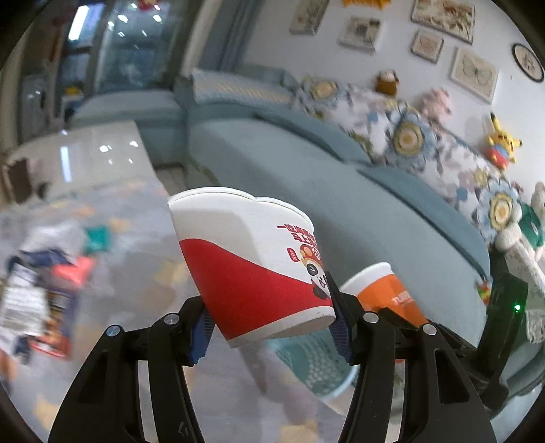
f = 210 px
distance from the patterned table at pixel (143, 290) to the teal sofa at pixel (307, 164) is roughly 23.7 inches
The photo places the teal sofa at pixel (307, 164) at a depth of 26.3 inches.
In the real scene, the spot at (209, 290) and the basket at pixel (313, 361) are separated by 18.4 inches, point to point.
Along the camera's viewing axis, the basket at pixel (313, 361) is 16.6 inches out.
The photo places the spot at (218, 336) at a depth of 8.2 inches.
